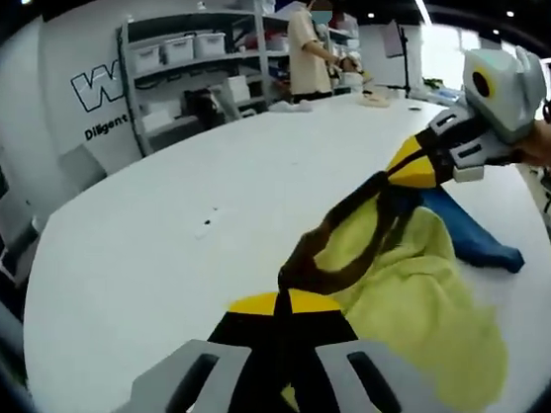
What's the camera depth reading for the surface at 376,120?
A. 0.726 m
B. 0.409 m
-> A. 0.726 m
What's the camera depth reading for the surface at 305,154?
A. 0.481 m
B. 0.735 m
-> A. 0.481 m
What's the camera depth reading for the surface at 196,240?
A. 0.280 m
B. 0.139 m
-> A. 0.280 m
What's the camera depth reading for the surface at 427,64?
A. 1.704 m
B. 2.867 m
-> B. 2.867 m
What's the camera depth reading for the surface at 283,282?
A. 0.320 m
B. 0.119 m
C. 0.195 m
-> B. 0.119 m
What's the camera depth reading for the surface at 326,370?
A. 0.046 m
B. 0.025 m
-> A. 0.046 m
